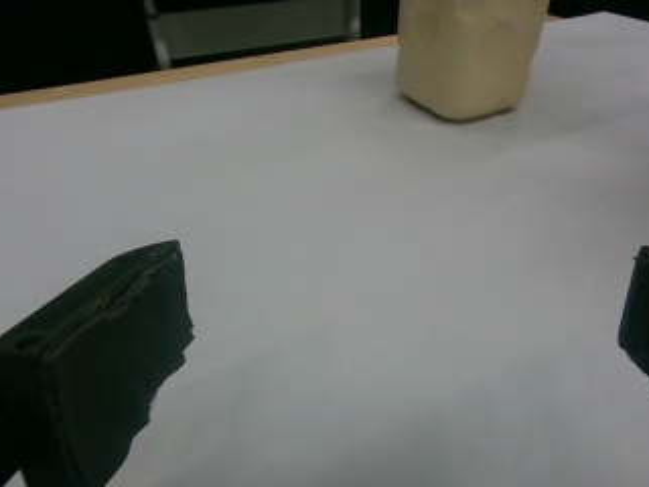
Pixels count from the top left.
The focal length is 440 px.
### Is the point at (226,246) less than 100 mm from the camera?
No

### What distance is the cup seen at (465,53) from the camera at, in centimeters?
28.0 cm

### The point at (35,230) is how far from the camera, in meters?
0.233 m

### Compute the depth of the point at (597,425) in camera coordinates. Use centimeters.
13.9 cm

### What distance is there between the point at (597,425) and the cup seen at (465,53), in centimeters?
23.2 cm

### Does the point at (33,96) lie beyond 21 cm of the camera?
Yes

